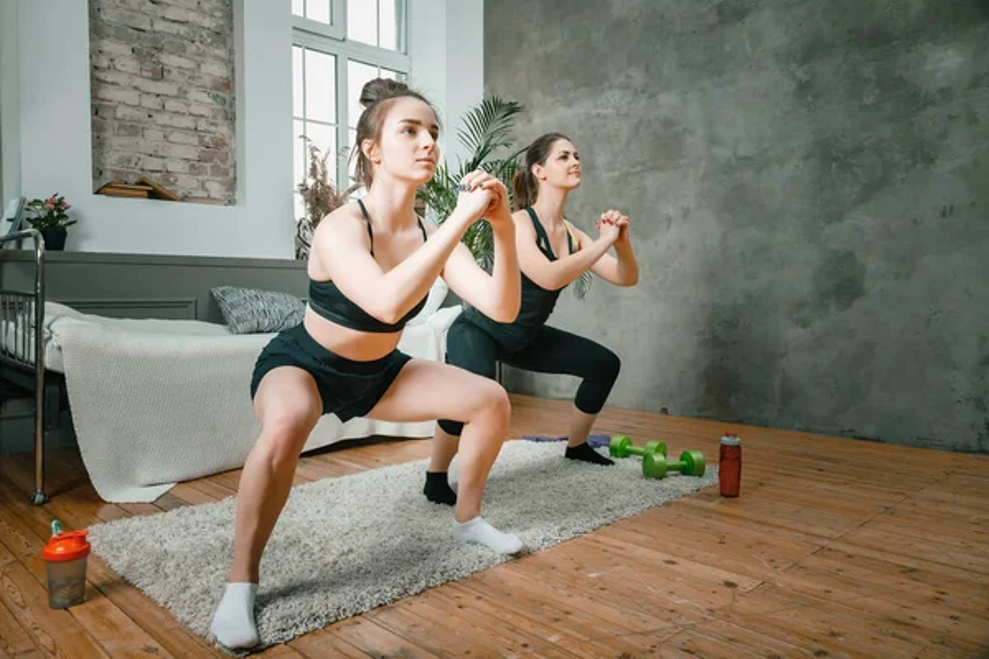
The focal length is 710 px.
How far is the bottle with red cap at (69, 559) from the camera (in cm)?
150.4
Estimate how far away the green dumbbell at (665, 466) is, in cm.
265.0
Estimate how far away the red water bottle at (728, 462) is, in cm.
241.4
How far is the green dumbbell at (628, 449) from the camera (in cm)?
293.6
